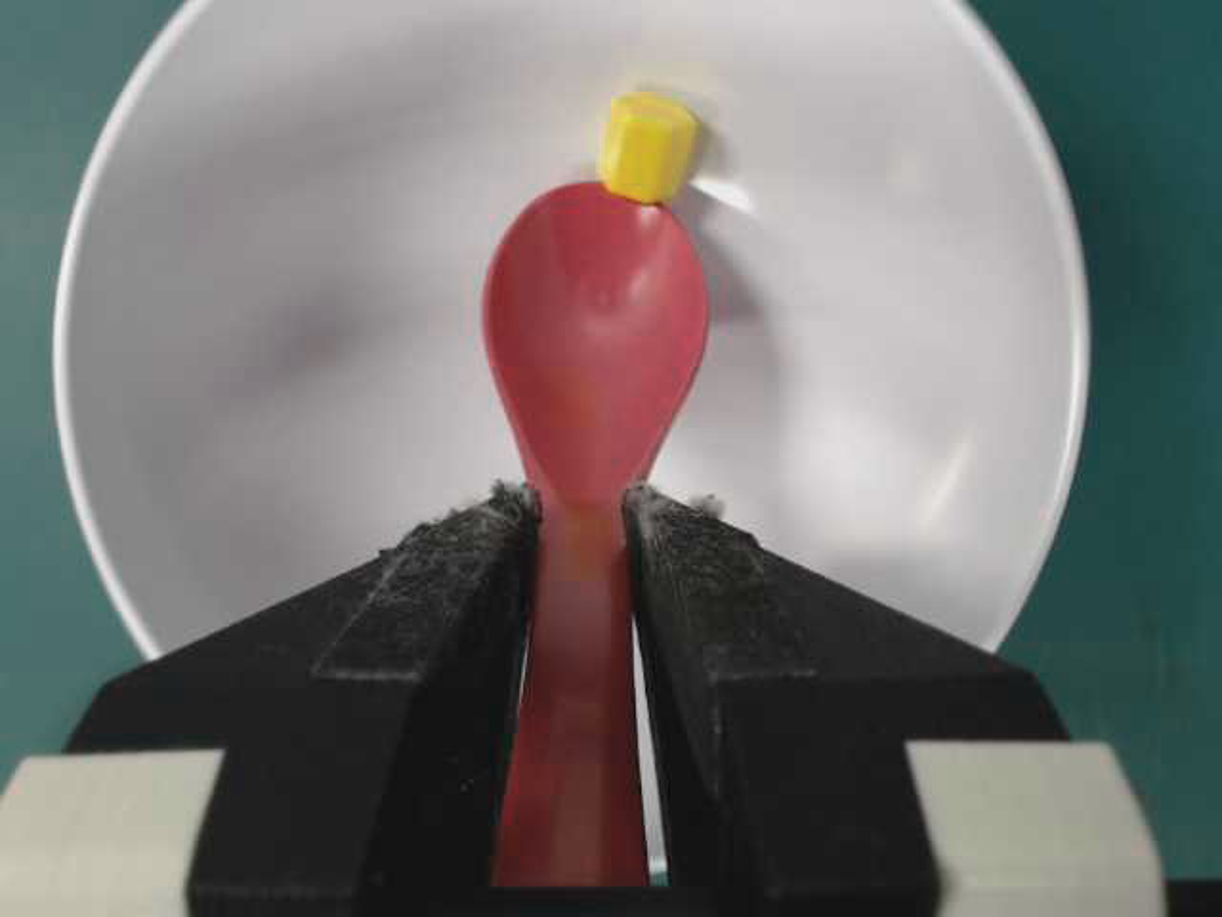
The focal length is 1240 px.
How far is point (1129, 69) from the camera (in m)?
0.246
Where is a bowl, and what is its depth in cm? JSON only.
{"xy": [249, 287], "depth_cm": 21.4}
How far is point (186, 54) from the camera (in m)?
0.188
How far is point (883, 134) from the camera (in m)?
0.211
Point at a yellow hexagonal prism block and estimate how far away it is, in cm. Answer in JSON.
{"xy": [650, 146], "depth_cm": 20.8}
